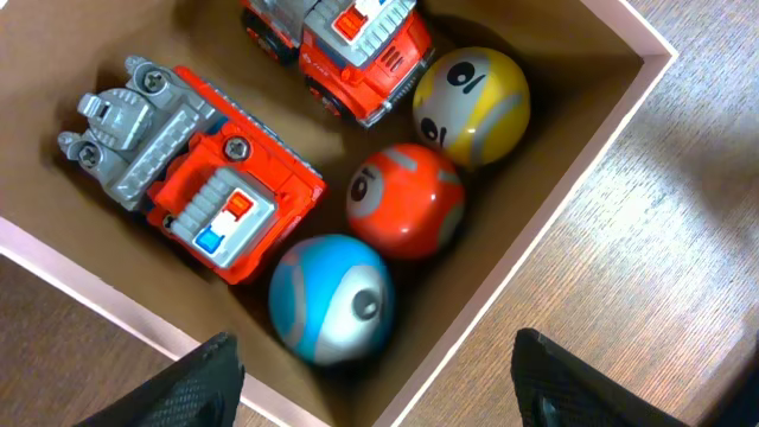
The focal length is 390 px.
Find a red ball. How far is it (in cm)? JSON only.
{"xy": [407, 189], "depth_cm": 18.0}
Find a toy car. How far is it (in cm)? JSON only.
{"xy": [185, 159], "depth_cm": 15.1}
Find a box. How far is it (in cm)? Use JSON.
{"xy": [594, 55], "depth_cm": 15.8}
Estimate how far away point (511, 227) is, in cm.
15.6
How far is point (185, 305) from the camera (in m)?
0.152
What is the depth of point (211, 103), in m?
0.159
